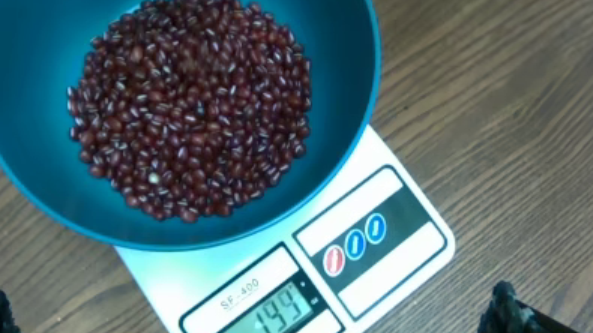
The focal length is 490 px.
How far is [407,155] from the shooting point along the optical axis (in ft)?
0.99

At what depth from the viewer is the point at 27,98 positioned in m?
0.22

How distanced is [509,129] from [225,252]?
0.19 metres

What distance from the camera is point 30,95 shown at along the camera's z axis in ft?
0.72

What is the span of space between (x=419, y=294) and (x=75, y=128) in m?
0.21

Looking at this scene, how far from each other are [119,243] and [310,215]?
4.59 inches

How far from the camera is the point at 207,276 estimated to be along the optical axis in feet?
0.83

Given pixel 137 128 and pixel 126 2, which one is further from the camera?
pixel 126 2

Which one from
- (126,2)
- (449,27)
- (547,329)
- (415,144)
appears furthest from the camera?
(449,27)

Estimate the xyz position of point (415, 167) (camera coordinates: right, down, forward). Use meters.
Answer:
(0.071, 0.000, 0.301)

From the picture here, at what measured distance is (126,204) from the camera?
23.2cm

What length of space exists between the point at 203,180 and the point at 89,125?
0.216 feet

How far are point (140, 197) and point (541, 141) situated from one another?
0.24 m

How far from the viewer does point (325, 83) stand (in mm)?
249

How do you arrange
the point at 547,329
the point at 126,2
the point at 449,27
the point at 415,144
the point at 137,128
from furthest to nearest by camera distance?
1. the point at 449,27
2. the point at 415,144
3. the point at 126,2
4. the point at 137,128
5. the point at 547,329

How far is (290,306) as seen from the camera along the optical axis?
0.845 feet

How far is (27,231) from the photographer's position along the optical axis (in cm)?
26.9

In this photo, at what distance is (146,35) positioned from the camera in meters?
0.25

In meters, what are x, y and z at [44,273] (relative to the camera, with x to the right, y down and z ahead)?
(-0.142, 0.061, 0.265)

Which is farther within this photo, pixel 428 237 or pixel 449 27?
pixel 449 27

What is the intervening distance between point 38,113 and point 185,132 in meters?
0.07

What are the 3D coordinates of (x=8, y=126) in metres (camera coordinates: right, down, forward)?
(-0.122, -0.017, 0.196)

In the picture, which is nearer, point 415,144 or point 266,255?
point 266,255
